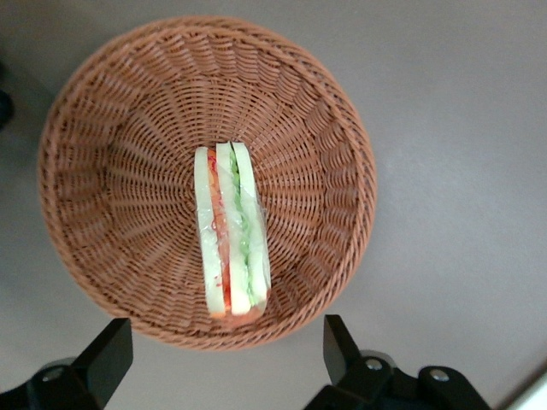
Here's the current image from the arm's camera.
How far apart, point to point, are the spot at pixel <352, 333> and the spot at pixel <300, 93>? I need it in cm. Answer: My estimate is 26.3 cm.
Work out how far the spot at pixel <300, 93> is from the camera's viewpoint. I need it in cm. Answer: The spot at pixel <300, 93> sits about 28.2 cm away.
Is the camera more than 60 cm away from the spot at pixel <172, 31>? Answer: nope
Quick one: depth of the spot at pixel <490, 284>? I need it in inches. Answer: About 14.0 in.
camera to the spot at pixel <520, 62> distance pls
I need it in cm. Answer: It's about 31.0 cm away.
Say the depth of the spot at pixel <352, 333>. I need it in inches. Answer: Around 14.6 in.
